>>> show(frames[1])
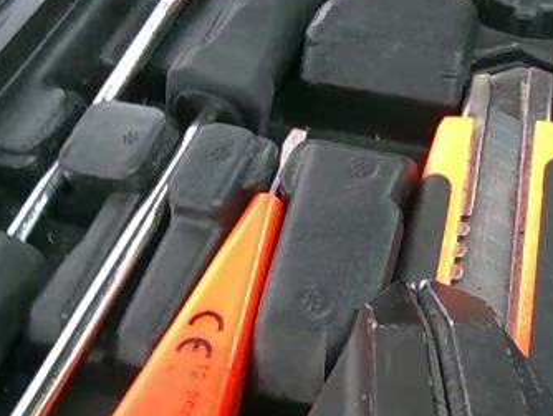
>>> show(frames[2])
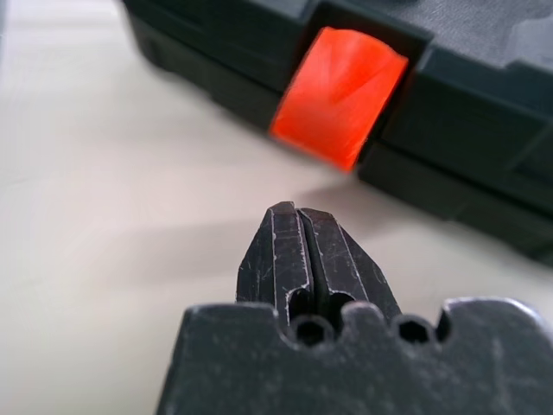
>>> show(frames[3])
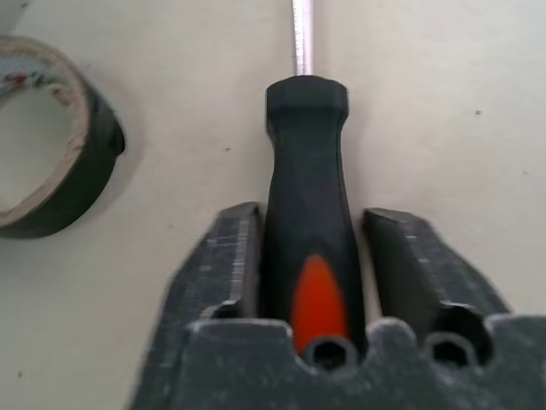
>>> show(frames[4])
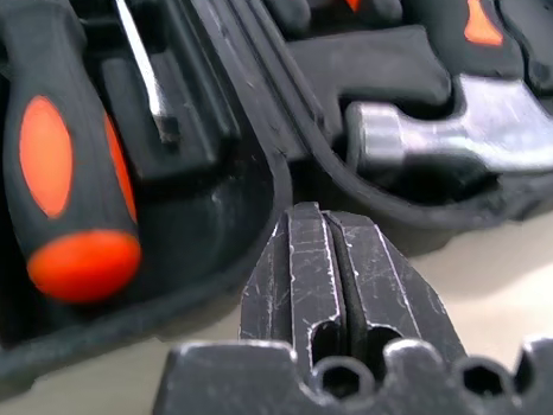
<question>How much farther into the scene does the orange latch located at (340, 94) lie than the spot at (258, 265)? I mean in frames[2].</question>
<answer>Approx. 25 millimeters.</answer>
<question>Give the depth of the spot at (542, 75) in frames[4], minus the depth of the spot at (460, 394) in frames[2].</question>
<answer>128 millimeters.</answer>
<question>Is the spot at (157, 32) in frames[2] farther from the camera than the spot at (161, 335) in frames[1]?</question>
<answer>Yes.</answer>
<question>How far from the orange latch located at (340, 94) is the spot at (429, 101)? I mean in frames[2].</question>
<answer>Approx. 27 millimeters.</answer>
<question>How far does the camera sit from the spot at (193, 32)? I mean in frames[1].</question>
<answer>Approx. 161 millimeters.</answer>
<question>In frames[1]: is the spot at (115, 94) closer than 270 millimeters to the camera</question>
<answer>Yes.</answer>
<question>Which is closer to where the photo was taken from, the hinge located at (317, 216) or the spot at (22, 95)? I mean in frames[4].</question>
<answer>The hinge located at (317, 216).</answer>
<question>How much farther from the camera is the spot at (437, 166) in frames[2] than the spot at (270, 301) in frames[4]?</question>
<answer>45 millimeters.</answer>
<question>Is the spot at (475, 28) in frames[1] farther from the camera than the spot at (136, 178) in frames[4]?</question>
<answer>Yes.</answer>
